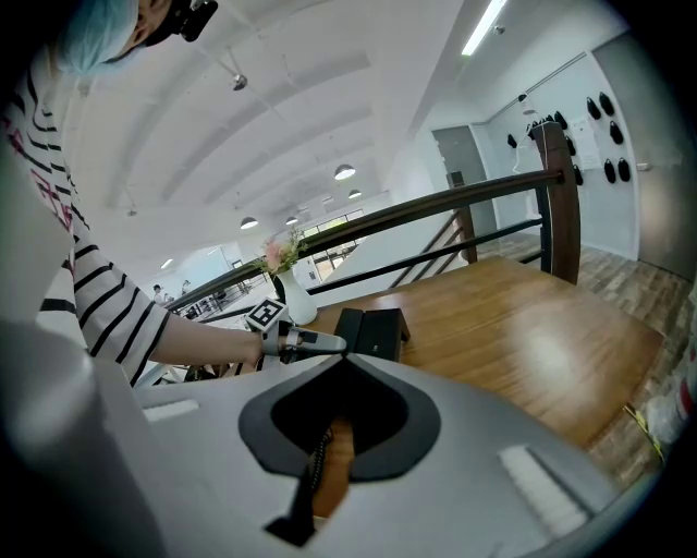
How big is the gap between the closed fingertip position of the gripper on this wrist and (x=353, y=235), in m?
0.611

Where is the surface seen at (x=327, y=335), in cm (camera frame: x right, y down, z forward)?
(-3.0, 10.3, 27.9)

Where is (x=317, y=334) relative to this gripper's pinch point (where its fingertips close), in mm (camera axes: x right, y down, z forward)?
(-40, 47, 170)

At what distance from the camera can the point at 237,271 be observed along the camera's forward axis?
2.825ft

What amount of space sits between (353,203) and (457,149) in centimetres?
344.2

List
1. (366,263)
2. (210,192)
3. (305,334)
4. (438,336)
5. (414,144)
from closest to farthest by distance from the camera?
(305,334) → (438,336) → (366,263) → (414,144) → (210,192)

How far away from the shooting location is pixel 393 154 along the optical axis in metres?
3.506

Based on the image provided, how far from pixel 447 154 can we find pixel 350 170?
7.876ft

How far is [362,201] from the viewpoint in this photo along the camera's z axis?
519.4 centimetres

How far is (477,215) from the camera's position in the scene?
9.277 ft

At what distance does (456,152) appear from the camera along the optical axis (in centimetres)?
255.9

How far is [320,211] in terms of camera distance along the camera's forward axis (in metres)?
5.401

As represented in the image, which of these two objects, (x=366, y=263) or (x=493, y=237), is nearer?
(x=493, y=237)

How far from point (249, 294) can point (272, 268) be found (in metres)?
5.011

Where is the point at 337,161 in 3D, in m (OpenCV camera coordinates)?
(-0.227, -3.609, 4.558)

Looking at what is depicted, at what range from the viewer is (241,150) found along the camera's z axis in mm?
3048

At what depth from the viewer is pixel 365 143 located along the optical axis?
14.054 feet

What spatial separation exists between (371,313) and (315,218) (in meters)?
5.694

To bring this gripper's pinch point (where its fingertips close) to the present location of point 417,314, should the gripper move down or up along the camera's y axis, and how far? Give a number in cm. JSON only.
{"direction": "down", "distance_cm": 5.2}

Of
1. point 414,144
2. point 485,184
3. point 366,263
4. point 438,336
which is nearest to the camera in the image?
point 438,336

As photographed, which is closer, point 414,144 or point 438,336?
point 438,336

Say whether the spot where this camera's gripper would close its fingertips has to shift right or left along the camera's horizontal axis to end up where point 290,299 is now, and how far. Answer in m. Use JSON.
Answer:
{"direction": "left", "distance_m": 0.196}

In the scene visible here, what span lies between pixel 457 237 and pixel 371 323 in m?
2.399

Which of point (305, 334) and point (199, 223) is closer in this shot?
point (305, 334)

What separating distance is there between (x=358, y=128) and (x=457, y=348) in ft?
17.556

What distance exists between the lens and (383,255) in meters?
2.184

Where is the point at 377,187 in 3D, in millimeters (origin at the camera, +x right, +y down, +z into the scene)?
(1092, -2933, 5001)
